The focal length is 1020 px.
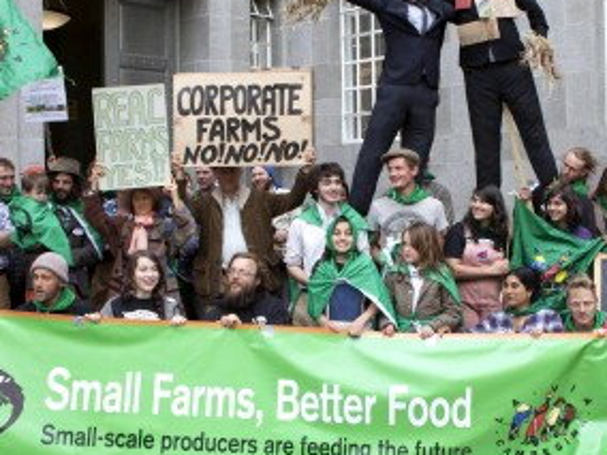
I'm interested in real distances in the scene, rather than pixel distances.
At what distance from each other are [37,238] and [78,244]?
0.90ft

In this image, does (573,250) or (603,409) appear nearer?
(603,409)

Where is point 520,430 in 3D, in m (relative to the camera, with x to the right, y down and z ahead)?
(1.18, 1.10, 5.54)

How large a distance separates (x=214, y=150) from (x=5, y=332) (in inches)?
97.1

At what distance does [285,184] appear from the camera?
11.9m

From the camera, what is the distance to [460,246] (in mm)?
6645

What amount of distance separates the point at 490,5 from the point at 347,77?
6.89 m

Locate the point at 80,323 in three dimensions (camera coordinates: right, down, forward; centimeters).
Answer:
(-120, 52, 555)

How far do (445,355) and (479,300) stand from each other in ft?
3.10

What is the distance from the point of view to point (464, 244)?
21.8 ft

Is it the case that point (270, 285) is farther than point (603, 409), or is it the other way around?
point (270, 285)

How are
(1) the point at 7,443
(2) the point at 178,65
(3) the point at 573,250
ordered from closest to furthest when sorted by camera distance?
1. (1) the point at 7,443
2. (3) the point at 573,250
3. (2) the point at 178,65

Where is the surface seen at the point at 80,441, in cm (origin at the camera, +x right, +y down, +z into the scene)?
(-118, 113, 547)

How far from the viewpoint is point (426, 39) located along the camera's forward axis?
7549 mm

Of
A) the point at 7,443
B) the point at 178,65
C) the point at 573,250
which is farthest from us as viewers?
the point at 178,65

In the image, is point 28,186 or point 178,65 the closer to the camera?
point 28,186

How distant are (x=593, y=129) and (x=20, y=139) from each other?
254 inches

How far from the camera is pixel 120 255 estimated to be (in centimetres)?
706

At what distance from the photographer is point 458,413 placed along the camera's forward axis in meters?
5.54

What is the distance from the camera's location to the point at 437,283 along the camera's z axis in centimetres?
606

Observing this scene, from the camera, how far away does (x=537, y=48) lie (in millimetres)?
7454

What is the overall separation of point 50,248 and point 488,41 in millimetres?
3559

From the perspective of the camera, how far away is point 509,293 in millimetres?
6097
